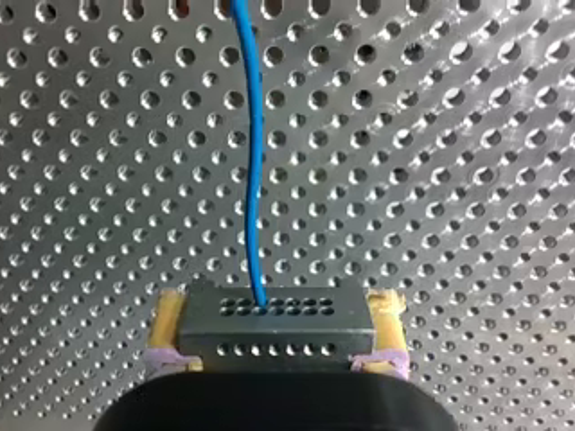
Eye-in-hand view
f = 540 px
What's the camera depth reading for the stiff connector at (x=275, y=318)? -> 11.1 centimeters
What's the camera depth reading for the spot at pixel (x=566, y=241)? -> 29.0 centimeters
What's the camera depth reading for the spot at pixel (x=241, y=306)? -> 11.4 centimeters
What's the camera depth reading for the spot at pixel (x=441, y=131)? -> 25.7 centimeters
